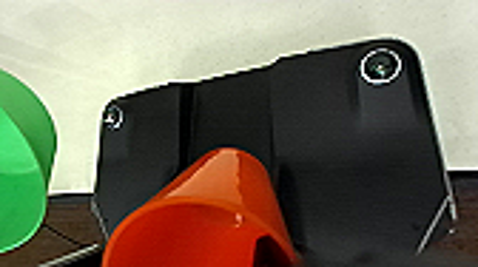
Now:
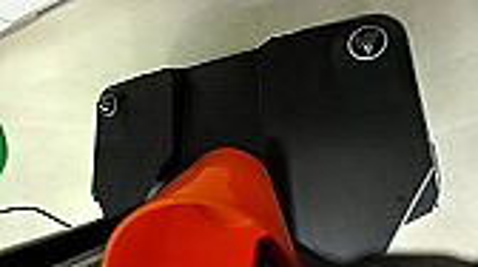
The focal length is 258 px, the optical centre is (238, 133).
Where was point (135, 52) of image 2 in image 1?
[143, 65]
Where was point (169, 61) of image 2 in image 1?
[176, 75]
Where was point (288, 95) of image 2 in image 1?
[299, 114]
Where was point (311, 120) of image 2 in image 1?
[322, 140]
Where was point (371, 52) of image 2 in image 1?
[385, 75]
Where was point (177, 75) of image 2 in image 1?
[186, 89]
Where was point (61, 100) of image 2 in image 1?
[65, 110]
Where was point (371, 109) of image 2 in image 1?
[383, 131]
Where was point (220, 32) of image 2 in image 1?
[228, 49]
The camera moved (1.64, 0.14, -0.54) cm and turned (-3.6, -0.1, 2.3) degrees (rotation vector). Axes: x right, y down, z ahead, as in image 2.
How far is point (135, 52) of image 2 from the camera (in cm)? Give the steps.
Same point in image 1: (143, 65)
Lens distortion: small
Corrected for the turn = (143, 65) rotated by (3.6, 0.1, -2.3) degrees = (139, 51)
Shift in x = 139 - 135 = 4 px, too small to triangulate
Estimated depth ≈ 93.8 cm
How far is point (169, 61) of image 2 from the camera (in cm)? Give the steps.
Same point in image 1: (176, 75)
Lens distortion: small
Corrected for the turn = (176, 75) rotated by (3.6, 0.1, -2.3) degrees = (173, 60)
Shift in x = 173 - 169 = 4 px, too small to triangulate
Estimated depth ≈ 88.1 cm
